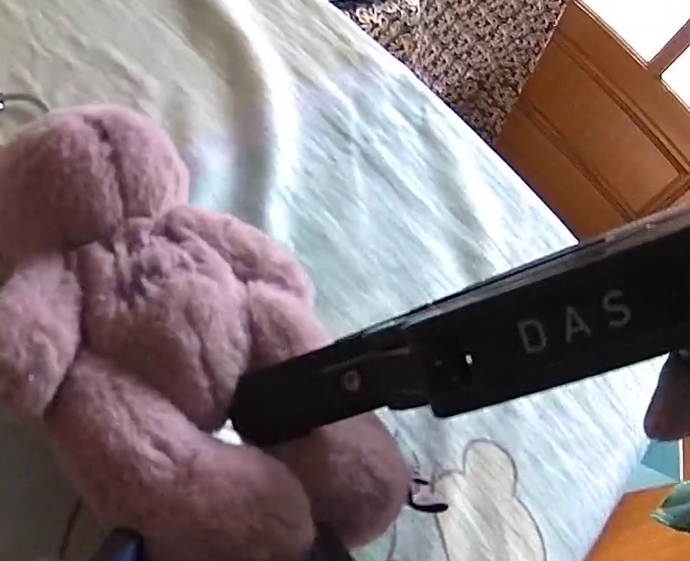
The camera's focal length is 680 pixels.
The camera sees the spot at (326, 37) at a depth of 33 cm.
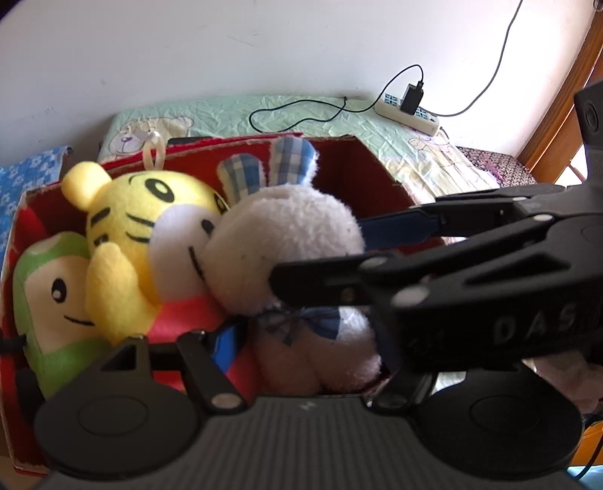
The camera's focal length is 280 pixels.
The camera sees the spot at (506, 244) at a depth of 6 cm.
